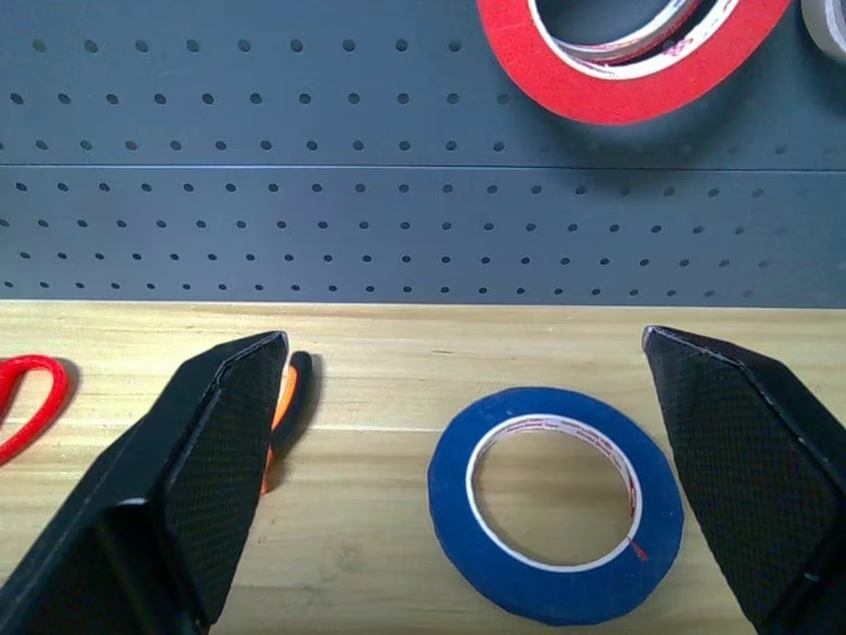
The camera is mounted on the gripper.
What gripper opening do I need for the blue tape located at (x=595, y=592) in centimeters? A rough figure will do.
Around 10 centimetres
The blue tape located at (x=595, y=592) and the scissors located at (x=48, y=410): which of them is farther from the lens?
The scissors
